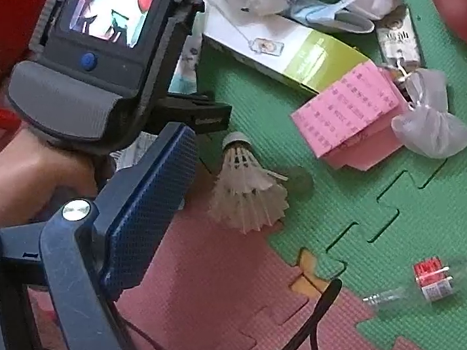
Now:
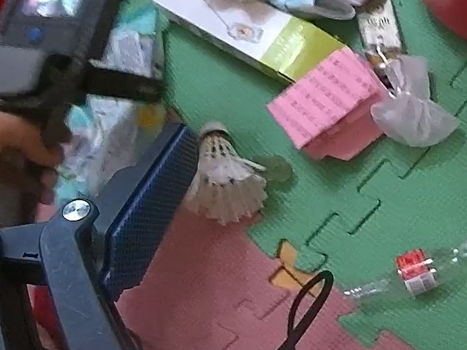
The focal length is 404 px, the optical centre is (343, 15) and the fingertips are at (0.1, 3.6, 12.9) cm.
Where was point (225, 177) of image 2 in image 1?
[247, 186]
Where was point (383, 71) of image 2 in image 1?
[402, 84]
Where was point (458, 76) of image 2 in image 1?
out of view
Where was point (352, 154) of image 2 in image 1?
[370, 164]
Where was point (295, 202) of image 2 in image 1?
[315, 211]
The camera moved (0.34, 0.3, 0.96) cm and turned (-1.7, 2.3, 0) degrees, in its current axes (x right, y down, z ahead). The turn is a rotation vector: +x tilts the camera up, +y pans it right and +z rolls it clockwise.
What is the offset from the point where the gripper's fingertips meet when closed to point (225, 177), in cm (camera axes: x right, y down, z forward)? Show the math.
Match in image 1: (247, 186)
Lens distortion: too large to triangulate
Depth ~ 26.3 cm
Right of the camera ~ -8.4 cm
Down from the camera ~ 11.5 cm
From the fingertips = (right, down, depth) - fingertips = (-8.4, 11.5, 26.3) - (0.1, 3.6, 12.9) = (-8.5, 7.9, 13.4) cm
If I closed now, would that point be between the fingertips? no
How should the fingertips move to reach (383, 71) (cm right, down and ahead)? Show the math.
Match in image 1: (402, 84)
Lens distortion: small
Corrected for the turn = (402, 84) rotated by (1.7, -2.3, 0) degrees = (385, 71)
Disparity in x = 385 - 383 = 2 px, too small to triangulate
Depth ~ 30.7 cm
Right of the camera = (x - centre x) * depth / focal length = (383 - 343) * 30.7 / 404 = 3.0 cm
Down from the camera = (y - centre y) * depth / focal length = (71 - 15) * 30.7 / 404 = 4.3 cm
From the fingertips = (right, down, depth) - fingertips = (3.0, 4.3, 30.7) - (0.1, 3.6, 12.9) = (2.9, 0.7, 17.8) cm
If I closed now, would that point be between the fingertips? no
